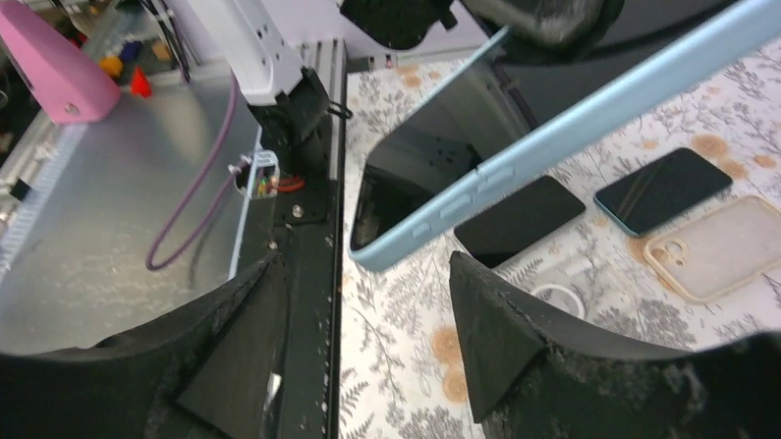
the black phone at column 542, row 207 lateral offset relative to the gripper: 0.204 meters right
the blue case at column 742, row 28 horizontal side vs hand: Right
fingers to the black phone at column 542, row 207 forward along the gripper's axis: 0.236 meters
